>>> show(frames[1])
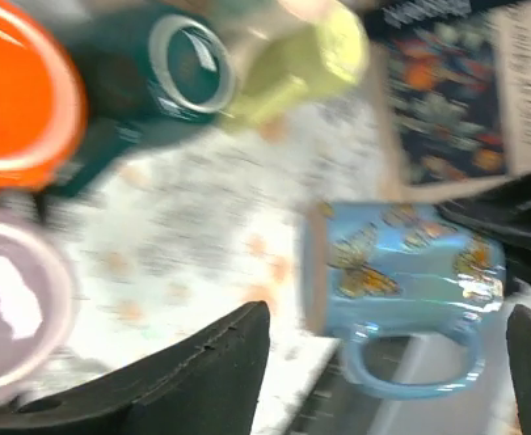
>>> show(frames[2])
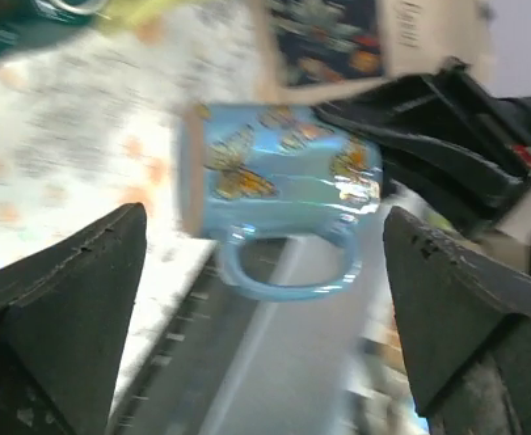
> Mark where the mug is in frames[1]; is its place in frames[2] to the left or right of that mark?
left
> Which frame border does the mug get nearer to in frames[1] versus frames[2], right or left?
right
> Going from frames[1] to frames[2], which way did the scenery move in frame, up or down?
up
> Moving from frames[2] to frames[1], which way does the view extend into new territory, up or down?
up
